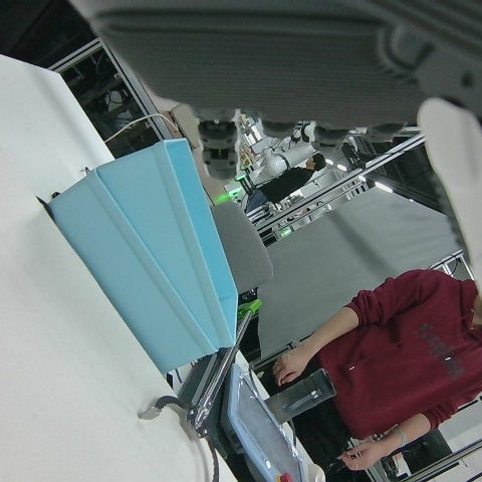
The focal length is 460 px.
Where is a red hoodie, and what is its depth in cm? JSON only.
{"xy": [414, 358], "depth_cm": 152.9}
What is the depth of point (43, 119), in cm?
96.9
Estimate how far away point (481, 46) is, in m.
0.06
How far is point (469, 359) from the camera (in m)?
1.51
